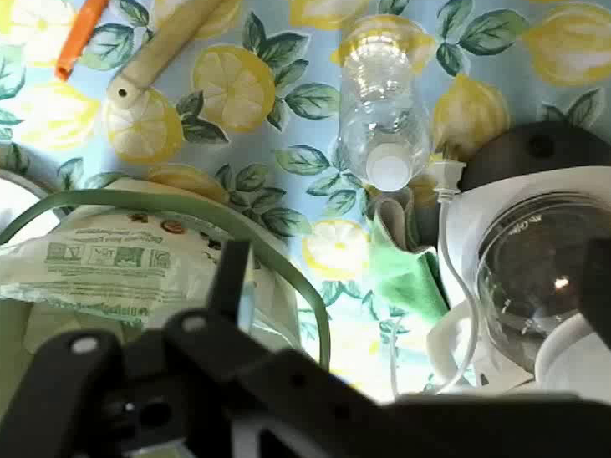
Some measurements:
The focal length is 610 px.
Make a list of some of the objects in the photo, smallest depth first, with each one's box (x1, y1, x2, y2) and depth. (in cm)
- clear plastic bottle: [339, 37, 431, 191]; 37.5 cm
- green cloth: [369, 189, 448, 324]; 58.5 cm

